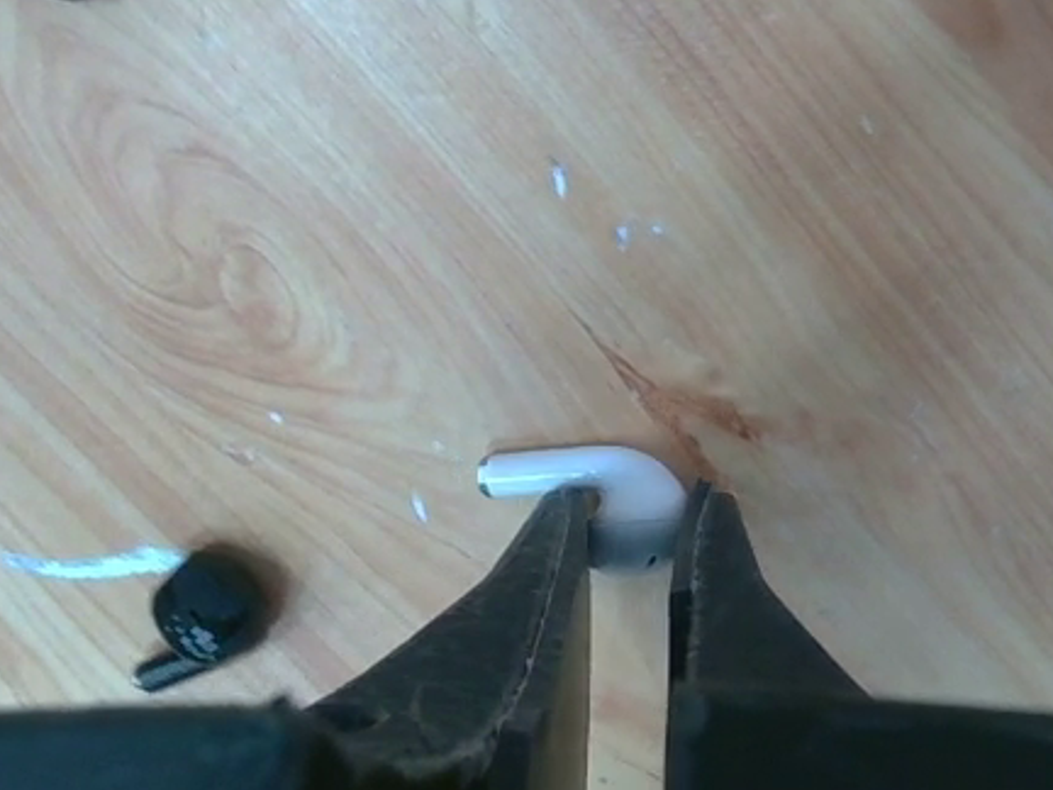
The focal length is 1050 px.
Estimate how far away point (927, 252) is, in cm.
13.6
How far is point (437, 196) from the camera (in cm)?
14.0
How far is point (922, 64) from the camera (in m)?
0.13
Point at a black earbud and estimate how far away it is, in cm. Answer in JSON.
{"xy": [213, 603], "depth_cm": 15.7}
